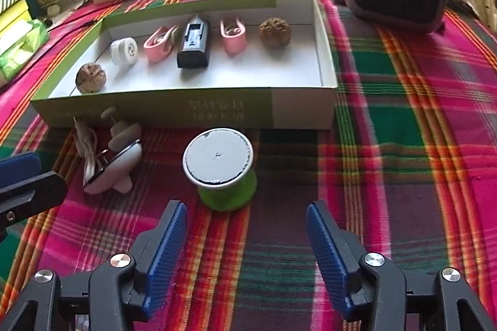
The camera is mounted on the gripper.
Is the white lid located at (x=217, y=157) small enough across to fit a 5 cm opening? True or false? true
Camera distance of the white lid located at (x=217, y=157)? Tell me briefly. Depth: 12.8 cm.
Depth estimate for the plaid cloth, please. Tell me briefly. The plaid cloth sits about 14.4 cm away.
